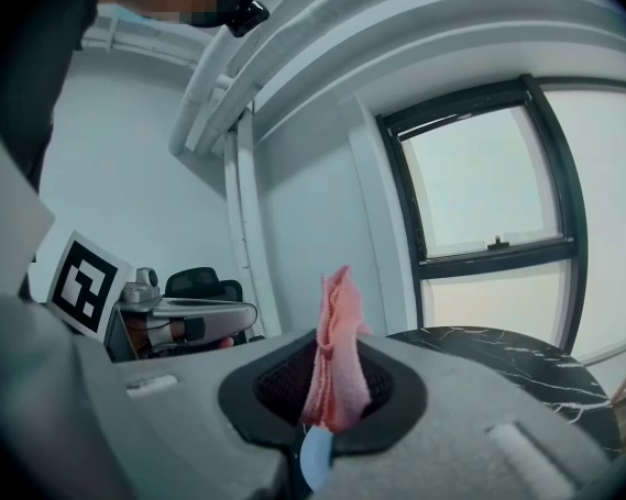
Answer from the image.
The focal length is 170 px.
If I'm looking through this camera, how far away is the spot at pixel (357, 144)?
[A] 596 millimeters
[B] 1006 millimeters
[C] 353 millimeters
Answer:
[A]
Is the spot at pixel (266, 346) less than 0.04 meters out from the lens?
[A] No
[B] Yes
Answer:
[A]
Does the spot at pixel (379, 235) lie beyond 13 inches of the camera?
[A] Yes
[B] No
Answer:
[A]
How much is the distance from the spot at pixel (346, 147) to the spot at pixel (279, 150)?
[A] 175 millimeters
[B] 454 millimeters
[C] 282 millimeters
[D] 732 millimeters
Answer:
[B]
